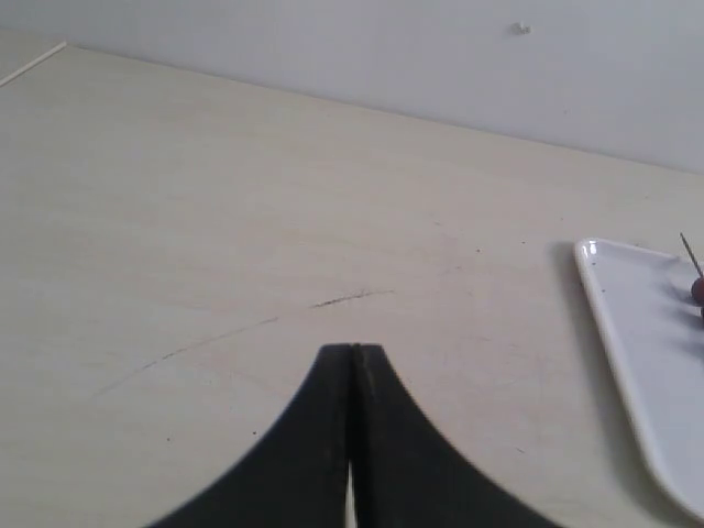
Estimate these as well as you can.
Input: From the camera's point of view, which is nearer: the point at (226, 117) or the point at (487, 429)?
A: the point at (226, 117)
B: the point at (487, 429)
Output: B
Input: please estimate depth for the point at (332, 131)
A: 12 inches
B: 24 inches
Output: B
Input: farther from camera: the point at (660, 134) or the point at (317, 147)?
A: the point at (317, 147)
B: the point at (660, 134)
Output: B
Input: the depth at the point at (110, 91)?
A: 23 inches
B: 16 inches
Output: A
